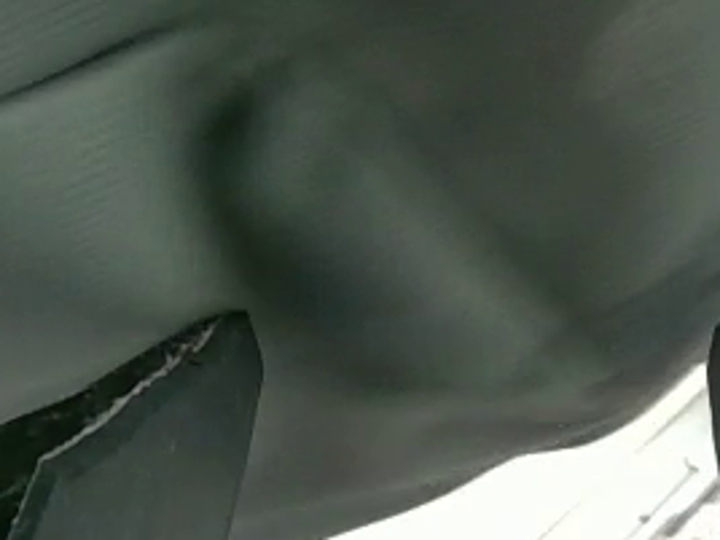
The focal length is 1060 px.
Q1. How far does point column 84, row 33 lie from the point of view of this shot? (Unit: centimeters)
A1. 10.9 centimeters

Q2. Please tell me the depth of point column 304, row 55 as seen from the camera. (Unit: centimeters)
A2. 11.3 centimeters

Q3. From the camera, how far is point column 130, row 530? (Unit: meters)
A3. 0.109 meters

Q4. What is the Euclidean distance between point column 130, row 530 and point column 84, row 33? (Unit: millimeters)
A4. 49 millimeters

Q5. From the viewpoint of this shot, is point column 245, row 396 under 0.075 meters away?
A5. No

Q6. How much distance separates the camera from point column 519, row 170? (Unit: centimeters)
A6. 13.0 centimeters

